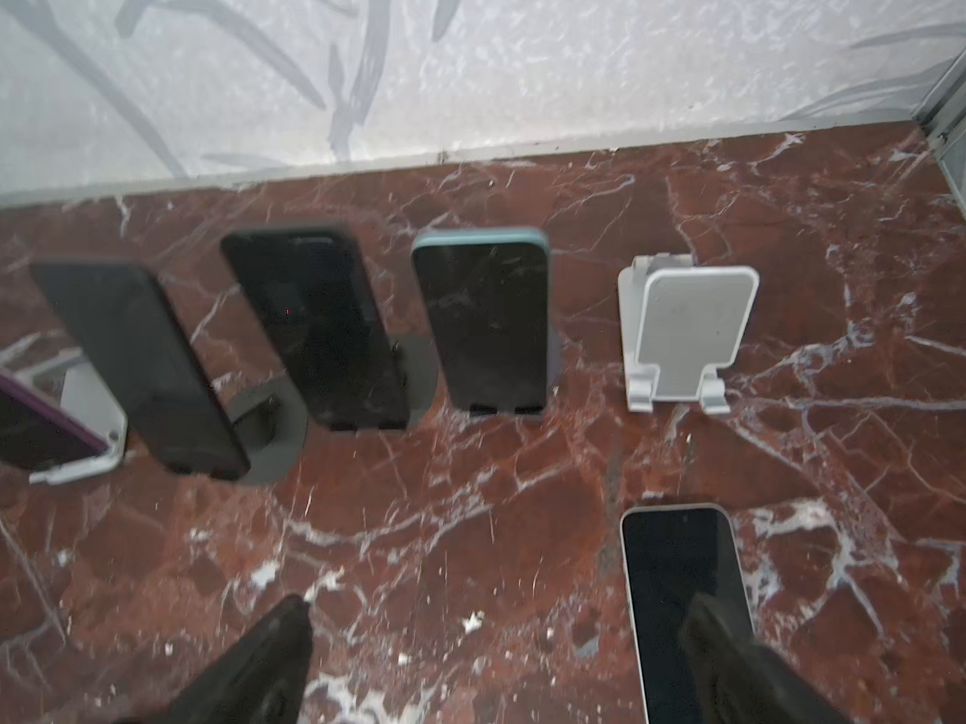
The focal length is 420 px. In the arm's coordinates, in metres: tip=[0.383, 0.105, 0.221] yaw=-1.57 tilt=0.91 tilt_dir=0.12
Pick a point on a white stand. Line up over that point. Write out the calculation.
White stand: at (686, 307)
Going straight down, the gripper lands at: (536, 593)
Offset right in the picture ≈ 0.105 m
Offset up in the picture ≈ 0.153 m
Picture right, in the arm's axes = (cos(yaw), sin(yaw)) = (cos(-1.57), sin(-1.57)) = (0.001, -1.000)
Picture up, in the arm's axes = (-sin(yaw), cos(yaw)) = (1.000, 0.001)
Move = offset right · picture right + offset up · picture up = 0.105 · (0.001, -1.000) + 0.153 · (1.000, 0.001) = (0.153, -0.105) m
Target = tip + move = (0.383, 0.105) + (0.153, -0.105) = (0.536, 0.000) m
Length of the move = √(0.153² + (-0.105)²) = 0.186 m
Lined up before moving (within 0.02 m)? 0.186 ≥ 0.02, so no
